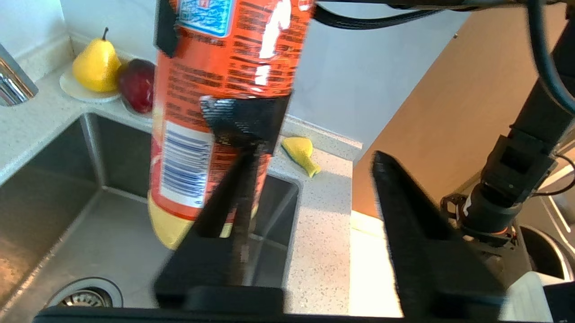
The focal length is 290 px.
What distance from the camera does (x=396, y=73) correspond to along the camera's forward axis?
481 mm

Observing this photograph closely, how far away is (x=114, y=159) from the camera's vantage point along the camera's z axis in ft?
1.794

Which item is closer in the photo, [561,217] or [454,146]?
[561,217]

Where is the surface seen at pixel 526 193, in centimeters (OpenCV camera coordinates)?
(40.8, 4.9, 49.1)

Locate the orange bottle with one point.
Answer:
(225, 89)

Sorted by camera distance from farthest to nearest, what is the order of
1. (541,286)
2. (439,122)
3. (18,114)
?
(439,122) → (18,114) → (541,286)

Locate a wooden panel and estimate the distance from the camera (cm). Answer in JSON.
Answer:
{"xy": [449, 116], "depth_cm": 123.3}

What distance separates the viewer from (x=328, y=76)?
1.627 ft

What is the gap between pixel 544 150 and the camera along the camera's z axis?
1.459ft

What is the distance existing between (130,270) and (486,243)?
0.694m

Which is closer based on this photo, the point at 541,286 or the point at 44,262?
the point at 541,286

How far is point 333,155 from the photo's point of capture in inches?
24.15

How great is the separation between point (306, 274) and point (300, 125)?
274 millimetres

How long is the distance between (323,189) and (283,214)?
0.288 ft

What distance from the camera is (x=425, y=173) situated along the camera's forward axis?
4.786 feet

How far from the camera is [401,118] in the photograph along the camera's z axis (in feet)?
4.182

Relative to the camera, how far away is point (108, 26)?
1.571 ft

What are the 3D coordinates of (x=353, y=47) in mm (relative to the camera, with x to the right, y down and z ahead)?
(104, -186, 459)

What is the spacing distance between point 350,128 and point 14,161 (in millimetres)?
531
